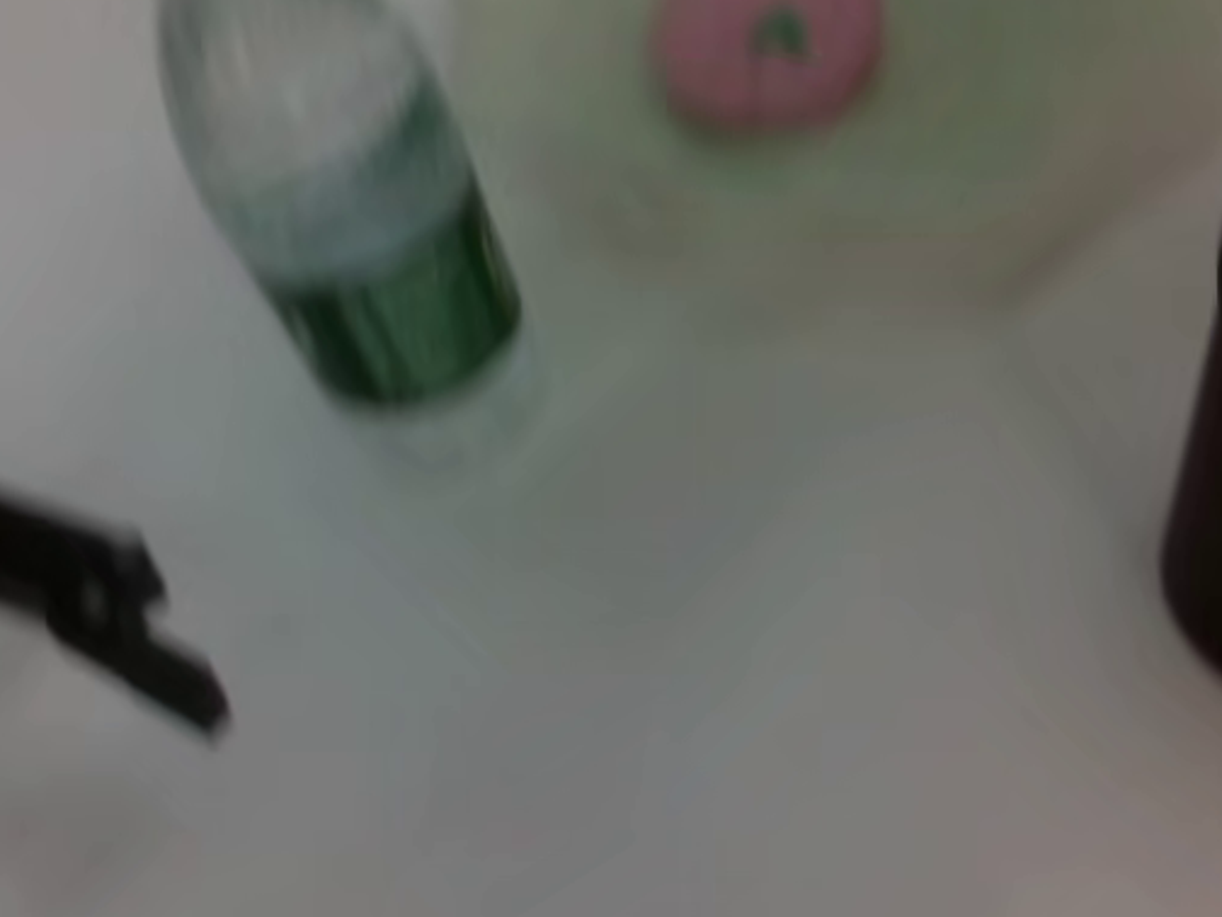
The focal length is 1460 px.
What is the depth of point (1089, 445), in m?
0.346
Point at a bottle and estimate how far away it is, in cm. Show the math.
Position in the image: (321, 141)
Edge pixels: (200, 193), (432, 77)
Size in the image = √((432 − 200)² + (193 − 77)²) = 259 px
Real size ≈ 5.7 cm
Distance = focal length × real size / size in the image = 1460 × 5.7 / 259 = 32.1 cm
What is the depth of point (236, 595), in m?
0.375
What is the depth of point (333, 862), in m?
0.327
